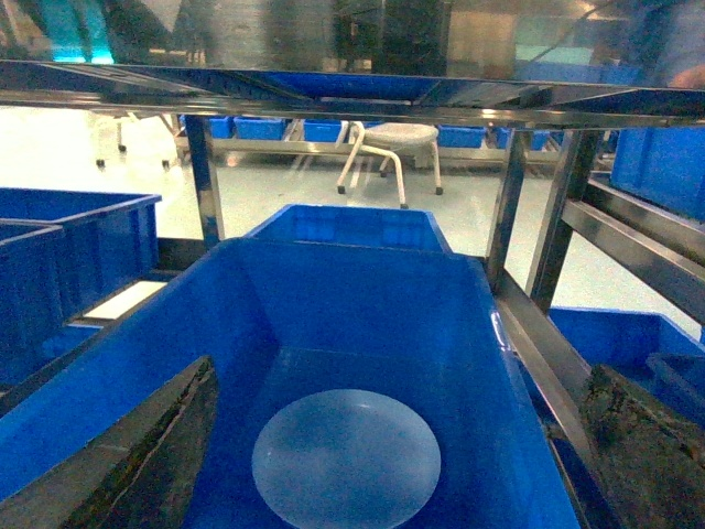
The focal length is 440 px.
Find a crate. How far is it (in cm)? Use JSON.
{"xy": [338, 225], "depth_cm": 103.9}
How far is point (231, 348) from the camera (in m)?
0.588
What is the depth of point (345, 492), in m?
0.424
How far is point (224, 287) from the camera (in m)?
0.559
